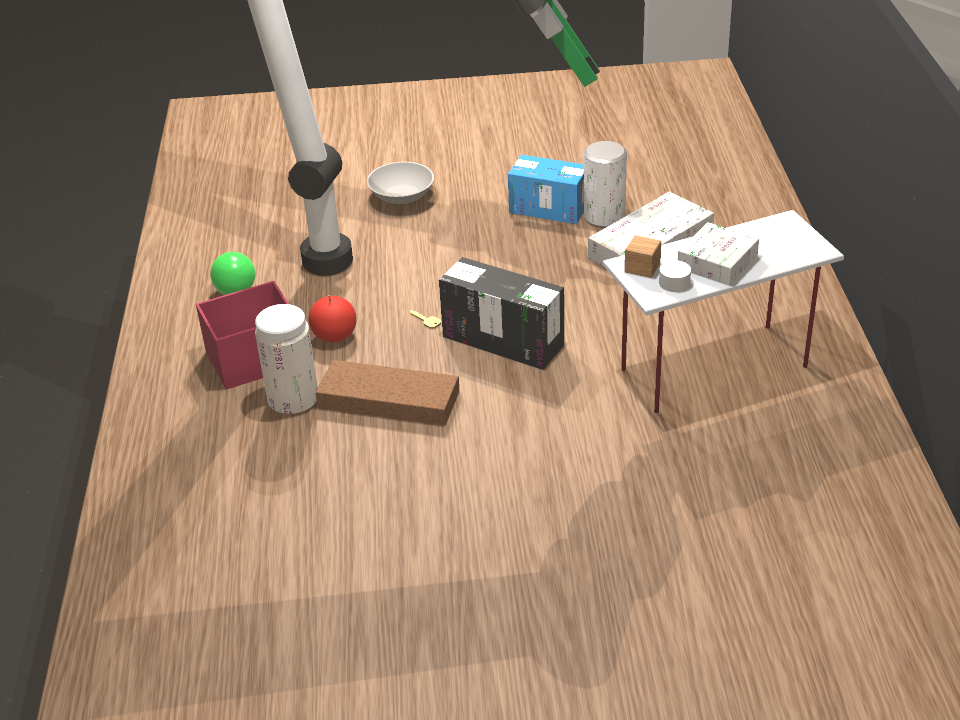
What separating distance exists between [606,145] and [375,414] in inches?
23.79

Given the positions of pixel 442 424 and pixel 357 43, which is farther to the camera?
pixel 357 43

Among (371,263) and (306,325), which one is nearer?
(306,325)

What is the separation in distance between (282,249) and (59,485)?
815 millimetres

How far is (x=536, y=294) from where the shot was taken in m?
1.866

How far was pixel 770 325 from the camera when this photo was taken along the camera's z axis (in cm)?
195.6

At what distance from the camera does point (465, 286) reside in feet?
6.195

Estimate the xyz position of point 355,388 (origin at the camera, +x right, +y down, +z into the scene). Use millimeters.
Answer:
(-167, 38, 1841)

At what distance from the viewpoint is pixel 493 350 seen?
192.8 cm

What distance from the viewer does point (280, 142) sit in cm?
243.2

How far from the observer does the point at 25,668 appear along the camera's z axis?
230.3cm

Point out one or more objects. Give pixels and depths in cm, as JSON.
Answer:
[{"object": "box", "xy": [388, 392], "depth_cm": 183.1}]

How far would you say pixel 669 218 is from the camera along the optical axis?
211.6 cm

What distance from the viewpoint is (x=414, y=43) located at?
13.466 ft

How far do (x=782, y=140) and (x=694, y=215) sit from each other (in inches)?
10.85

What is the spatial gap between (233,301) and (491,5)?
260.1 centimetres

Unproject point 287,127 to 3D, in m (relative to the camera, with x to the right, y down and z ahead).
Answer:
(-0.276, -0.334, 1.972)

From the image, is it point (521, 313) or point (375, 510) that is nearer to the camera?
point (375, 510)
